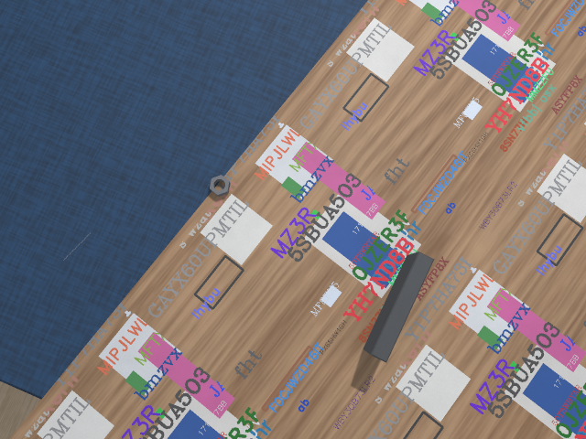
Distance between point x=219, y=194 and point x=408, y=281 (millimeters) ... 142
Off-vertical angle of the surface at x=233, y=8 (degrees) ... 90
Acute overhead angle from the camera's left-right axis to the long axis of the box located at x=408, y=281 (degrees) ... 63
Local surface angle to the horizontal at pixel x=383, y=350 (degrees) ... 0
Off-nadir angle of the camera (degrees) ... 8
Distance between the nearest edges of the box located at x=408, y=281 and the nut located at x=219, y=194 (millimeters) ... 133
